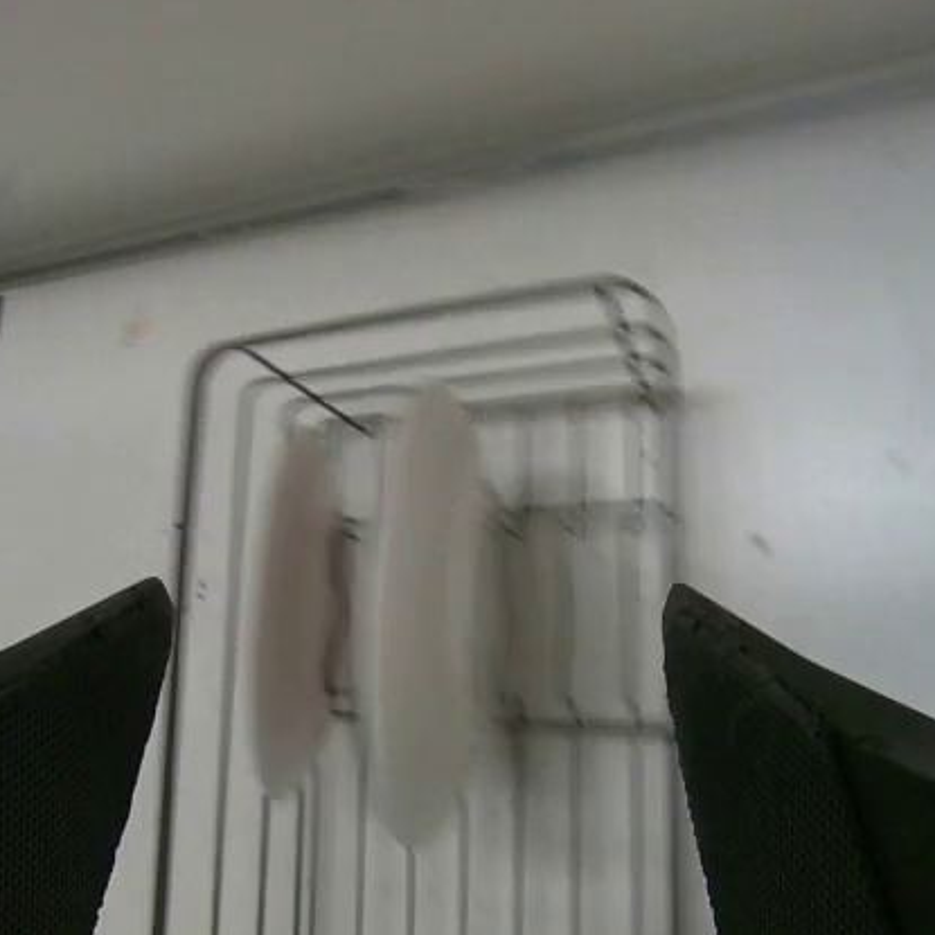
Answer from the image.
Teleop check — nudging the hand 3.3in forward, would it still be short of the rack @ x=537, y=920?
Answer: No
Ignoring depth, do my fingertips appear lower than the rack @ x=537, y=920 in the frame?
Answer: No.
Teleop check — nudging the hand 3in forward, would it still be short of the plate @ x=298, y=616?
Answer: Yes
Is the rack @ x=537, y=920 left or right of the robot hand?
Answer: I'm going with right.
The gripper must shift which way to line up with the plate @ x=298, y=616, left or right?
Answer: The answer is left.
